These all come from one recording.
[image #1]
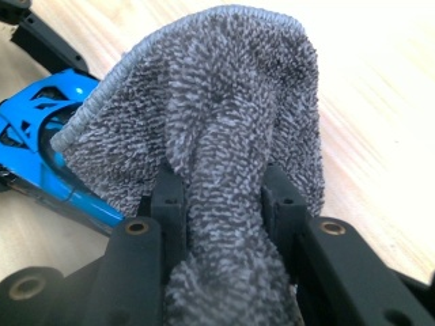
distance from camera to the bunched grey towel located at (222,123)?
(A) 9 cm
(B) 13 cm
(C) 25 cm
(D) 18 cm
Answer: (A)
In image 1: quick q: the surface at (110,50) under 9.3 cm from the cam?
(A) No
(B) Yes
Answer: (A)
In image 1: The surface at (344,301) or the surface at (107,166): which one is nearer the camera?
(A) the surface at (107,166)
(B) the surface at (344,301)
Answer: (B)
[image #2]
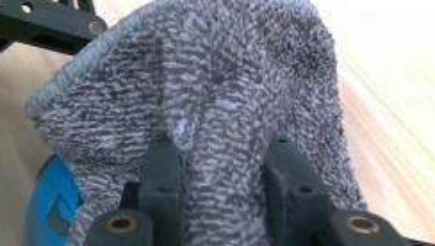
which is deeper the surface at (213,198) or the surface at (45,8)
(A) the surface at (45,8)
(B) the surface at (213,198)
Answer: (A)
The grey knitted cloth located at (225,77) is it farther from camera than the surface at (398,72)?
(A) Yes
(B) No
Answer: (B)
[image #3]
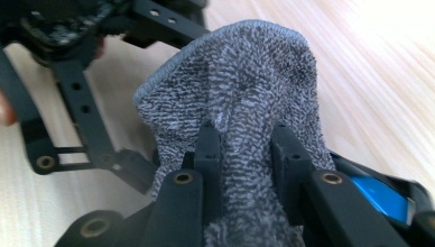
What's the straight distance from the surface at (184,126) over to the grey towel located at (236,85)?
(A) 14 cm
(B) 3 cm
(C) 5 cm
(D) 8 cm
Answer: (B)
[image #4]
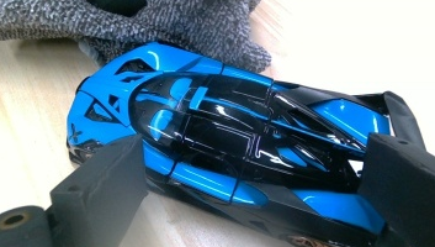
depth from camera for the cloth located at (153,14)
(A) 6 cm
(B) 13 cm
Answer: (B)
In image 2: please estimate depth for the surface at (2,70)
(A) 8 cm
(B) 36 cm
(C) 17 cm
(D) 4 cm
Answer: (C)
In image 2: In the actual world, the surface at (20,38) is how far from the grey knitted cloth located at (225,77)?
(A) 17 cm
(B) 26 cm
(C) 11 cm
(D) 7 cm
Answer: (D)
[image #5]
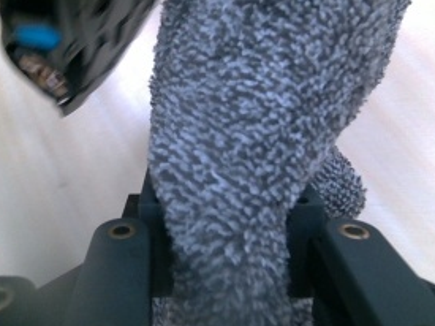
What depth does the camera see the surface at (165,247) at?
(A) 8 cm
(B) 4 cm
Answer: (A)
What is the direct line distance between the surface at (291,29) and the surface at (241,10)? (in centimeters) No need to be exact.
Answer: 1 cm
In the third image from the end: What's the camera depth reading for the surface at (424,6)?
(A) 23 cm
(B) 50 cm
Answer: (A)
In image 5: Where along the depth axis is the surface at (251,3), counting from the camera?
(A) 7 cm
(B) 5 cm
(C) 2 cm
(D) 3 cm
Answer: (A)
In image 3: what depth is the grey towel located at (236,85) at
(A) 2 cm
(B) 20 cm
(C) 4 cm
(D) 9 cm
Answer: (D)
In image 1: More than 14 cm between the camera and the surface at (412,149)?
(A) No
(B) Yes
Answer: (B)
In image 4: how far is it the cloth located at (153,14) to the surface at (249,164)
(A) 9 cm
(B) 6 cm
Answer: (A)
